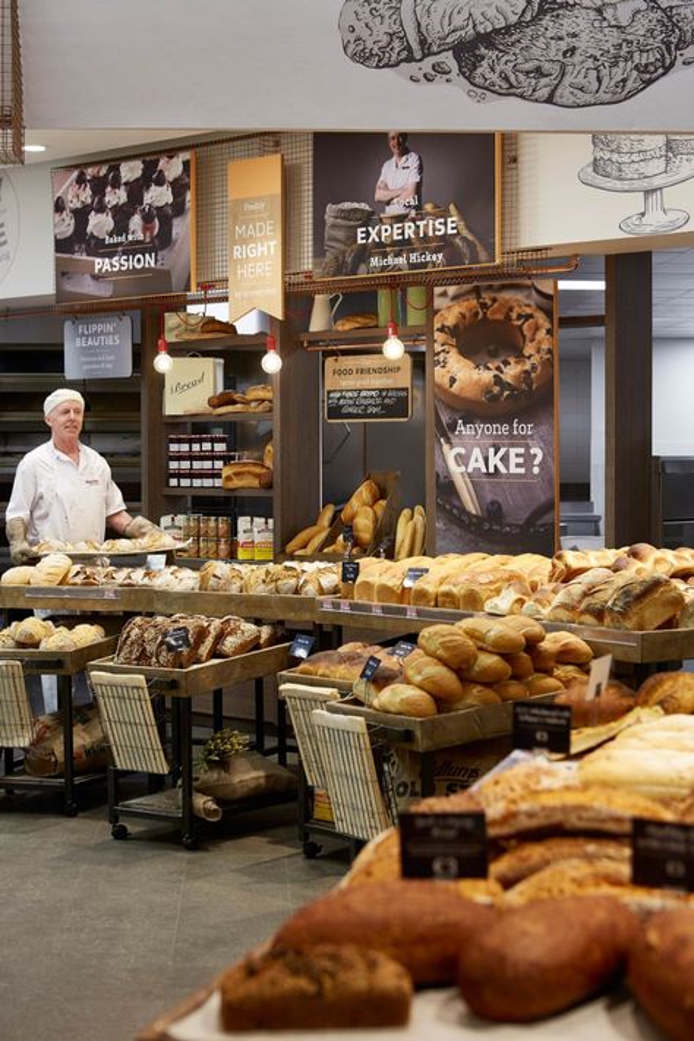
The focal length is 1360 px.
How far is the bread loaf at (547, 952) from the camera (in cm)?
152.3
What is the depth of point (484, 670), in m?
4.309
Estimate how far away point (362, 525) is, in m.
7.797
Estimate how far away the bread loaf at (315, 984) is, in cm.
146.0
